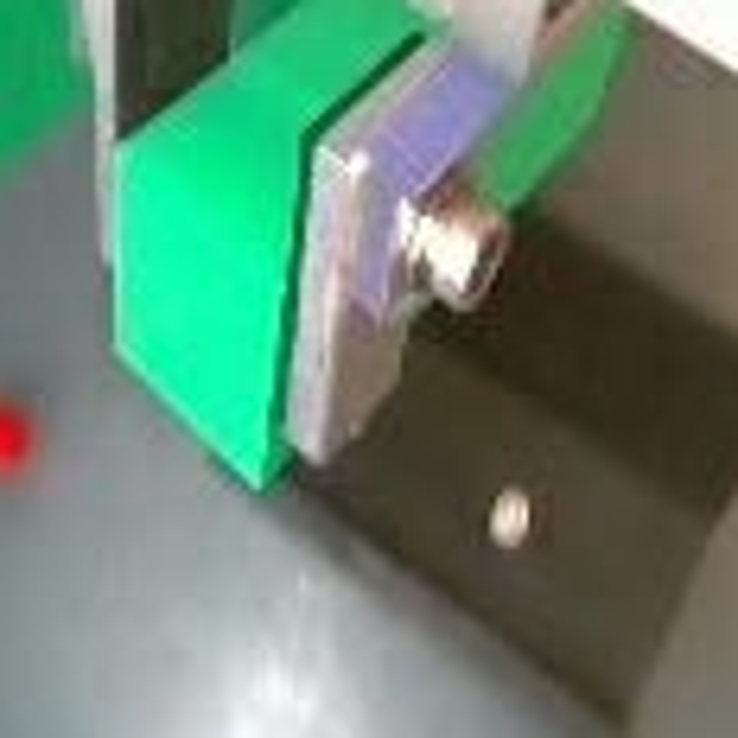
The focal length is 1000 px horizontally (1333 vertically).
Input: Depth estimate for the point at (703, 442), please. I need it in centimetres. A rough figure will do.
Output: 28 cm
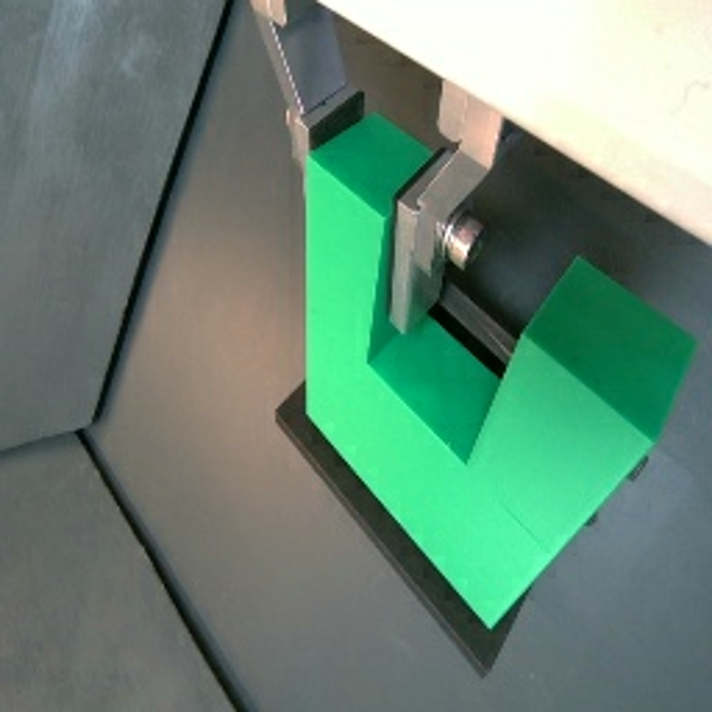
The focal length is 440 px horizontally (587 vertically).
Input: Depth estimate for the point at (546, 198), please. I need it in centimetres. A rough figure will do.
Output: 18 cm
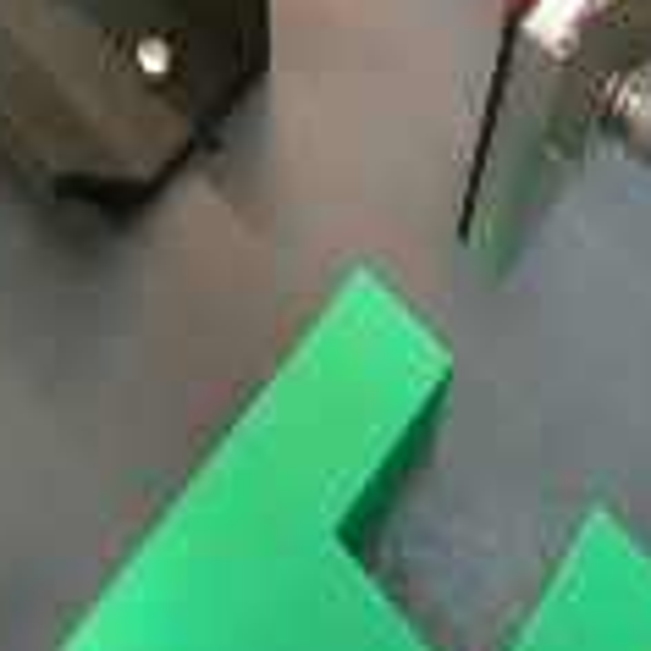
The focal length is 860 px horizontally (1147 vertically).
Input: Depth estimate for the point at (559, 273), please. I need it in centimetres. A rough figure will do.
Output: 26 cm
